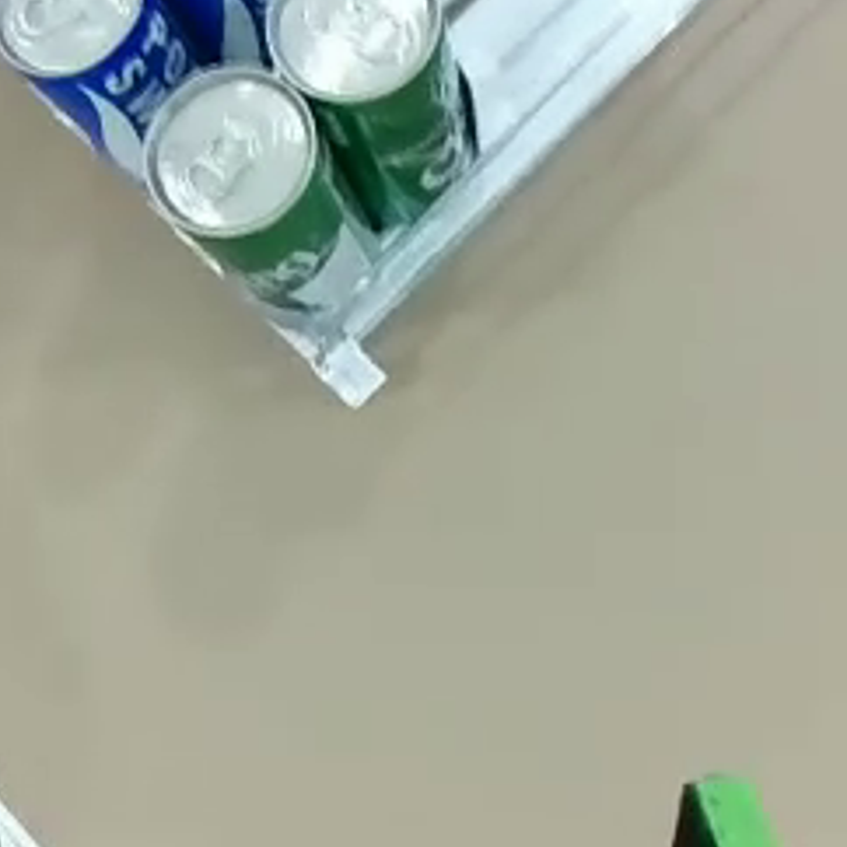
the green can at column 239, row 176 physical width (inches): 1.9
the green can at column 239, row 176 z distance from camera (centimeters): 35.7
